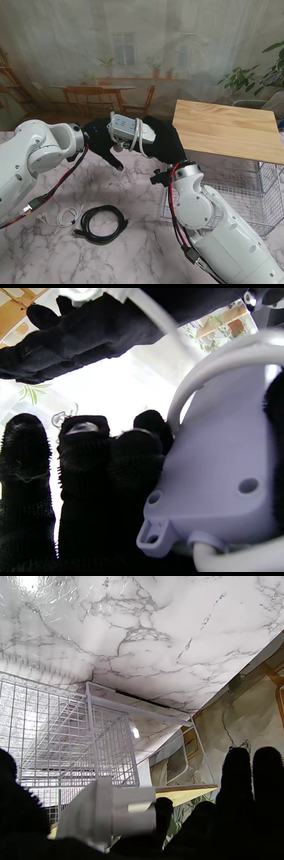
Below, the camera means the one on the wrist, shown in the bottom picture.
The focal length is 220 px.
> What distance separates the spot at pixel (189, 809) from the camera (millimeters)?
779
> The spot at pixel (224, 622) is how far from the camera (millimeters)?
298
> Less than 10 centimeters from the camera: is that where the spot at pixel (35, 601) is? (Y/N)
N.
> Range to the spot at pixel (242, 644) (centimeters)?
33.8
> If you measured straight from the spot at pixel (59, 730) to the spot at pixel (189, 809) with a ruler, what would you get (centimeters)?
56.9
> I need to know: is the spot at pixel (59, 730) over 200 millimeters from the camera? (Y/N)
Y.
